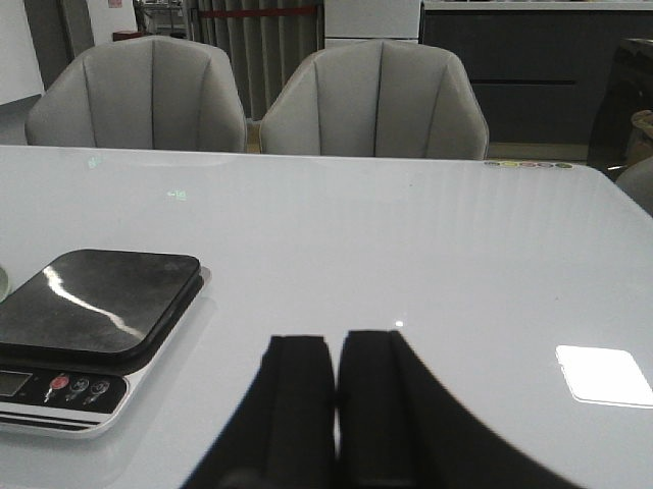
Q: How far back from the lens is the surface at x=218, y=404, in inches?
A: 13.9 inches
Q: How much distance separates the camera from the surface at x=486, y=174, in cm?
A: 78.7 centimetres
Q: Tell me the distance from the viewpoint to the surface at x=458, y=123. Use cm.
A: 103.2 centimetres
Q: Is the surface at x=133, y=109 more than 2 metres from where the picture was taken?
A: no
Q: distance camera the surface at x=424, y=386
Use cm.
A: 9.2 centimetres
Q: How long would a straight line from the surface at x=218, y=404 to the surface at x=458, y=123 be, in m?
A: 0.838 metres
